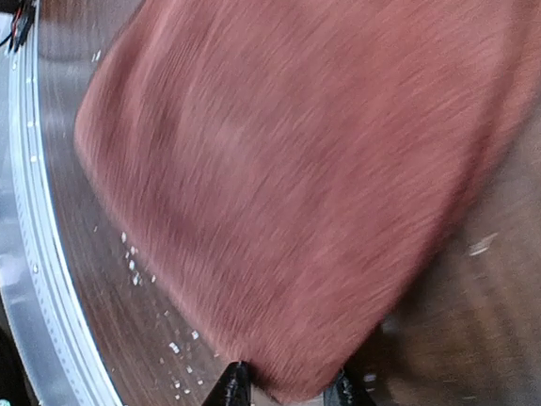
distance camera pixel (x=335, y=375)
8.5 centimeters
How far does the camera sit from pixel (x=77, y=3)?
19.3 centimeters
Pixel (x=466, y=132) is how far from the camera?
6.5 centimeters
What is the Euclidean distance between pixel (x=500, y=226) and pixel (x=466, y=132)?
2.5 centimeters
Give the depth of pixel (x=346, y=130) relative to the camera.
8.1 centimeters
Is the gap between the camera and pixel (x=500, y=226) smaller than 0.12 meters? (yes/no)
Yes
